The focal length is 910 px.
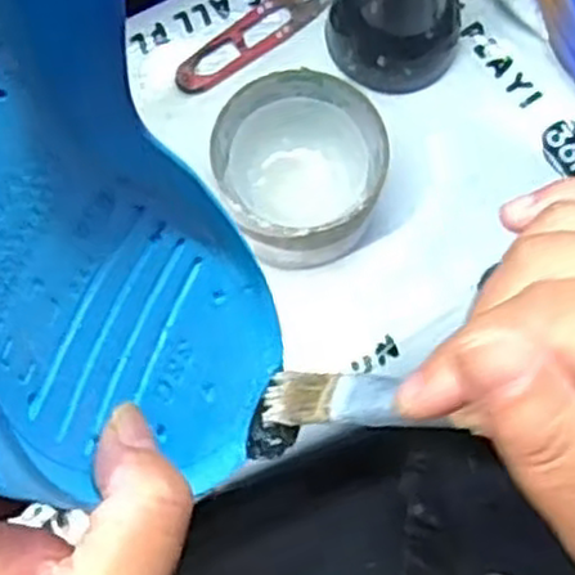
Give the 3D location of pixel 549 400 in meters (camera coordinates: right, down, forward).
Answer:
(0.054, 0.023, 0.191)

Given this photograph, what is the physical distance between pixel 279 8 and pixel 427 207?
13.6 centimetres

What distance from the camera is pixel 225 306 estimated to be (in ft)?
0.868

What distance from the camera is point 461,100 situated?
49.0 centimetres

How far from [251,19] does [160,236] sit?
0.958ft

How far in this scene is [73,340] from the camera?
211 millimetres

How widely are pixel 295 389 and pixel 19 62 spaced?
0.452 ft

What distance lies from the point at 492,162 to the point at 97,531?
0.330m

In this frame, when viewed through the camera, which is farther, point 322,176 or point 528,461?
point 322,176

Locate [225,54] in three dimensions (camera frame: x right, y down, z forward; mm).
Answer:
(-33, -125, 491)

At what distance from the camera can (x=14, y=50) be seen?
0.160 m

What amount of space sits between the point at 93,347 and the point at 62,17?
0.290 ft

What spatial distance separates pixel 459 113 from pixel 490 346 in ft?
1.047

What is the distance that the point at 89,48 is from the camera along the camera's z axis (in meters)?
0.162

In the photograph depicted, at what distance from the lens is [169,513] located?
21.4 cm

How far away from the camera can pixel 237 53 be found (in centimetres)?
49.1

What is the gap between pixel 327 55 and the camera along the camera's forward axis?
0.494 meters

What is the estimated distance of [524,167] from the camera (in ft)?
1.568

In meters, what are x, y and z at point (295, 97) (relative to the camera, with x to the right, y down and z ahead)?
(0.004, -0.093, 0.449)
